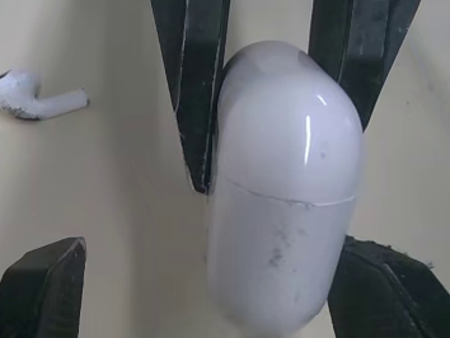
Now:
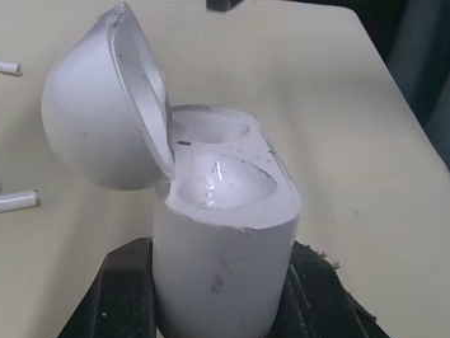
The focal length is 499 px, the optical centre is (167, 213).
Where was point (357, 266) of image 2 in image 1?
[435, 157]
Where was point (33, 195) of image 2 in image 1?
[82, 94]
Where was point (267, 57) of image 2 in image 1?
out of view
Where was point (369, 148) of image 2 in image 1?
out of view
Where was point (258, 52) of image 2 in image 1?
out of view
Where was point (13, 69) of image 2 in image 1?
out of view
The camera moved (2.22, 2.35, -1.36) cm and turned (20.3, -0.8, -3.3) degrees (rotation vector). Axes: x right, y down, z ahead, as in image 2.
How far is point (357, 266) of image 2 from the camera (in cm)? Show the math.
In image 1: (435, 157)
Lens distortion: small
Without the rotation = (435, 157) rotated by (-20.3, 0.8, 3.3) degrees = (450, 353)
Shift in x = 450 - 357 = 93 px
Pixels from centre = 450 - 167 = 283 px
Depth = (focal length · move right - pixels from centre · move ahead) / shift = (499 · 2.22 - 283 · (-1.36)) / 93 = (1107.78 - (-384.88)) / 93 = 1492.66 / 93 = 16.1 cm
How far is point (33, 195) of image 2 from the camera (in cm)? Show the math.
In image 1: (82, 94)
Lens distortion: small
Without the rotation = (82, 94) rotated by (-20.3, 0.8, 3.3) degrees = (93, 269)
Shift in y = 269 - 195 = 74 px
Pixels from centre = 269 - 213 = 56 px
Depth = (focal length · move down - pixels from centre · move ahead) / shift = (499 · 2.35 - 56 · (-1.36)) / 74 = (1172.65 - (-76.16)) / 74 = 1248.81 / 74 = 16.9 cm
